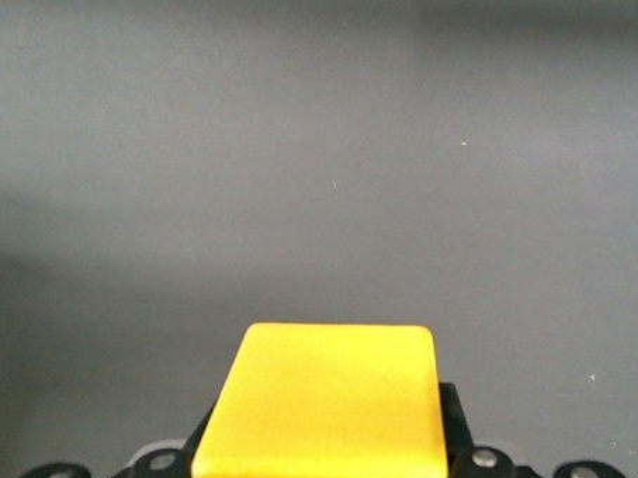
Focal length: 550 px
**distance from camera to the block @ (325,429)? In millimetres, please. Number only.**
115

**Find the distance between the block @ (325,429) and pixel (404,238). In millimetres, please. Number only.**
418

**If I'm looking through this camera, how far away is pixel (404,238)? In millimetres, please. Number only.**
523

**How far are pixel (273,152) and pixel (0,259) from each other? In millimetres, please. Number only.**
324

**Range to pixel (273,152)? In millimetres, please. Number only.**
535

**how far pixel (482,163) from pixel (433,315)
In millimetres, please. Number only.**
154

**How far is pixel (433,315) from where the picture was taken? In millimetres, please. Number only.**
529

